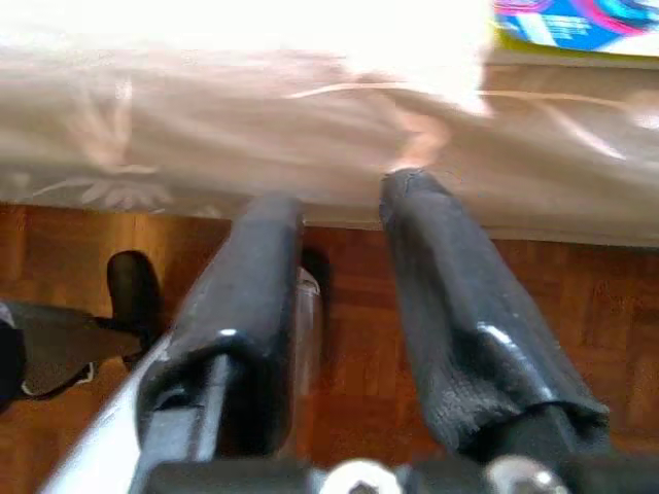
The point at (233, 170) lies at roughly 0.291 meters from the camera.
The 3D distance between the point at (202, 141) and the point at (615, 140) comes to 0.277 meters.
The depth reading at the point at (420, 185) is 0.085 meters.
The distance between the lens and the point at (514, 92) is 0.258 meters.
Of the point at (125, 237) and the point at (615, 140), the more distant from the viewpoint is the point at (125, 237).
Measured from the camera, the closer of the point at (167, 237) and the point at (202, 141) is the point at (202, 141).
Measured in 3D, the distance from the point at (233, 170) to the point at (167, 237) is 0.475 meters.
